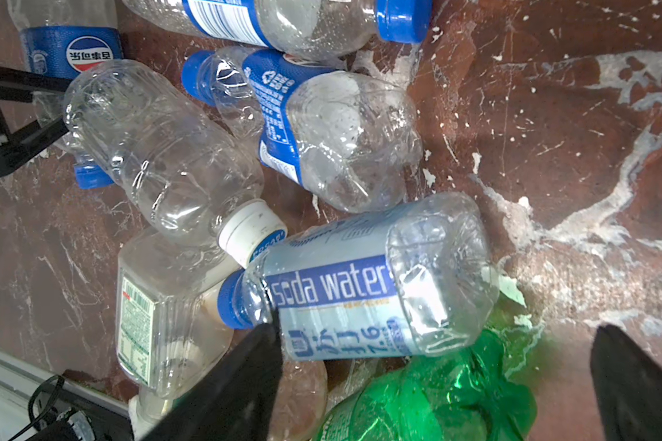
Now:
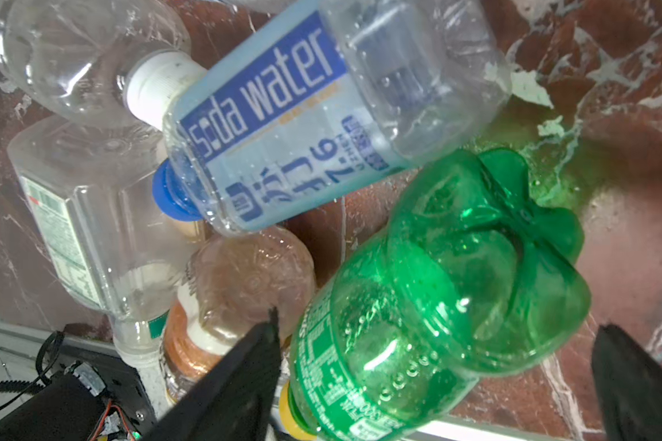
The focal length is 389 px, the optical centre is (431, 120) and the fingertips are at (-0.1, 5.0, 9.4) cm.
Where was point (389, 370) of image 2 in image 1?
out of view
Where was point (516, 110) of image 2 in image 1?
[500, 302]
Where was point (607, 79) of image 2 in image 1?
[563, 299]
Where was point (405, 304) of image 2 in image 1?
out of view
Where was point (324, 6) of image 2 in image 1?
[389, 254]
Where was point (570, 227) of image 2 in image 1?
[527, 404]
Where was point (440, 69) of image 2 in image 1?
[455, 303]
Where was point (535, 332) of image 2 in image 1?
out of view
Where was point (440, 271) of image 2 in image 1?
[436, 431]
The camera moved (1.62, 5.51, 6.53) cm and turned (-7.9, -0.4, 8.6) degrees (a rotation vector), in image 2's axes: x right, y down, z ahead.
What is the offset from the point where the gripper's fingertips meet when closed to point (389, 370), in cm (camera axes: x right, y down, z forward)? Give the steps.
In image 1: out of view, so can't triangulate
Depth by eye ≈ 11.6 cm
Right of the camera ≈ -1.2 cm
Down from the camera ≈ 7.0 cm
Offset = (right, down, depth) - fingertips = (-1.2, 7.0, 11.6) - (-0.1, 5.0, 9.4) = (-1.1, 2.0, 2.2) cm
Between the fingers? no
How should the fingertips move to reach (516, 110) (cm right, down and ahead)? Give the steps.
In image 1: (500, 302)
Lens distortion: small, but non-square pixels can throw off triangulation
Depth by eye ≈ 13.9 cm
Right of the camera = (x - centre x) × depth / focal length = (516 - 431) × 13.9 / 389 = 3.0 cm
Down from the camera = (y - centre y) × depth / focal length = (110 - 120) × 13.9 / 389 = -0.4 cm
Offset = (right, down, depth) - fingertips = (3.0, -0.4, 13.9) - (-0.1, 5.0, 9.4) = (3.1, -5.4, 4.5) cm
Between the fingers? no
